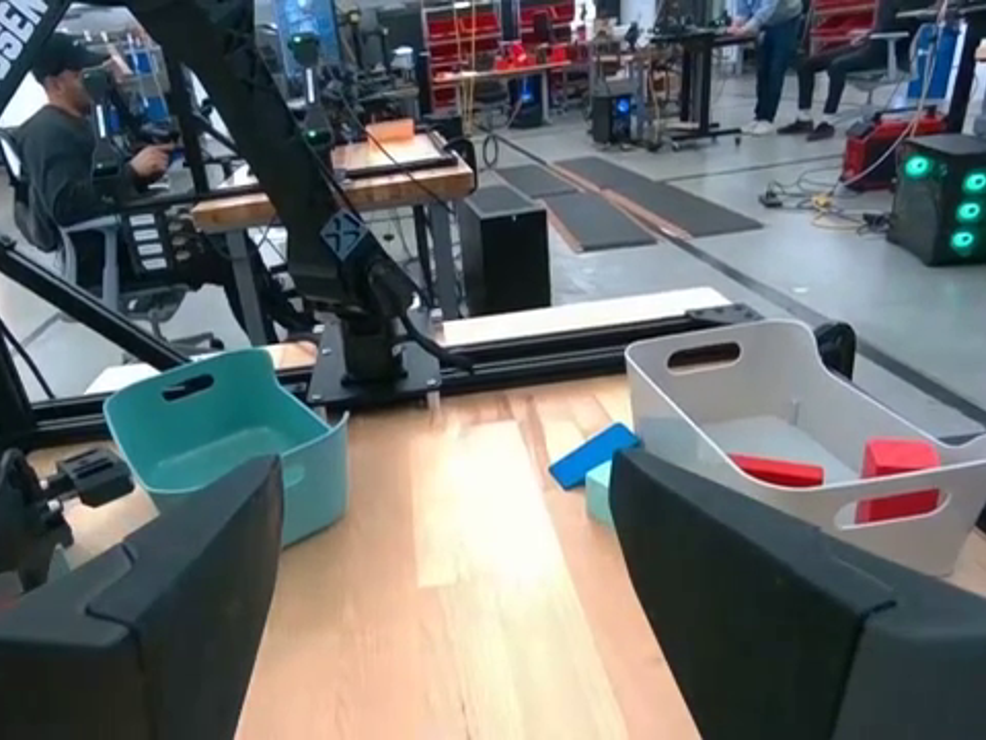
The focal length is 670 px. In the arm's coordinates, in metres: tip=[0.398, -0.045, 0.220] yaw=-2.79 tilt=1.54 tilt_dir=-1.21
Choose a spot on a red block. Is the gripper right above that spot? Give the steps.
Red block: pixel (793, 471)
Where the gripper would land: below the picture
Gap right in the picture ~ 0.218 m
Gap up in the picture ~ 0.272 m
Picture right, in the arm's axes = (cos(yaw), sin(yaw)) = (cos(-2.79), sin(-2.79)) = (-0.939, -0.344)
Picture up, in the arm's axes = (-sin(yaw), cos(yaw)) = (0.344, -0.939)
Move = gap right * picture right + gap up * picture up = 0.218 * (-0.939, -0.344) + 0.272 * (0.344, -0.939) = (-0.111, -0.330) m
Goal = tip + move = (0.398, -0.045) + (-0.111, -0.330) = (0.287, -0.375) m
Distance to move = sqrt((-0.111)**2 + (-0.330)**2) = 0.348 m
Lined up (within 0.02 m)? 0.348 >= 0.02, so no
